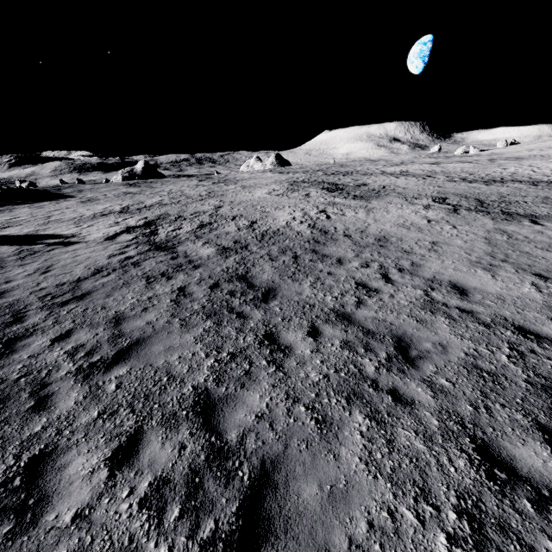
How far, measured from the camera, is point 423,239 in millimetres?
13195

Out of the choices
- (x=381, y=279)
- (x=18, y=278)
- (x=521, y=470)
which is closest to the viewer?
(x=521, y=470)

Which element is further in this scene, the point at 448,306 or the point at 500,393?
the point at 448,306

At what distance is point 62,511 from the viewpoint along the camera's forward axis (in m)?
3.03

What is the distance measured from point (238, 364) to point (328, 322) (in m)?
2.60

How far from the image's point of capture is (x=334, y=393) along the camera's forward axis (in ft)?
15.1

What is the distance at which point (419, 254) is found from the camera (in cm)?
1131

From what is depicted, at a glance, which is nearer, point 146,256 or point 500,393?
point 500,393

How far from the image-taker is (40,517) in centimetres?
297

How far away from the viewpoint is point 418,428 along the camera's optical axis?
13.0ft

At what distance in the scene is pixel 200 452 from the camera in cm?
366

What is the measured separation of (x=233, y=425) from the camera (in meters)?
4.04

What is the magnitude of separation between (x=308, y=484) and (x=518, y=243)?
543 inches

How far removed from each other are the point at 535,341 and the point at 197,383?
7.07 meters

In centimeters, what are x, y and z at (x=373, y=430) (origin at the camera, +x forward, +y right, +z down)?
(394, 140, 221)

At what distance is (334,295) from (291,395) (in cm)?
429

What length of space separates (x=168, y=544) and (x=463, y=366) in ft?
17.6

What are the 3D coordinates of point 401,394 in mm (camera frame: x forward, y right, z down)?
(4590, 2087, 1972)

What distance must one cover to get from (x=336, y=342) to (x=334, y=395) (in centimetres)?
159

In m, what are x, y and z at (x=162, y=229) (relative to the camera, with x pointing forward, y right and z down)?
(18.20, -7.48, -3.04)

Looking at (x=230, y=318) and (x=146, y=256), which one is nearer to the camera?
(x=230, y=318)

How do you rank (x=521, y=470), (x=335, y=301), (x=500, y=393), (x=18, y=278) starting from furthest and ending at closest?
(x=18, y=278) → (x=335, y=301) → (x=500, y=393) → (x=521, y=470)

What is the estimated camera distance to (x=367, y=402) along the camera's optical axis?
14.5 ft
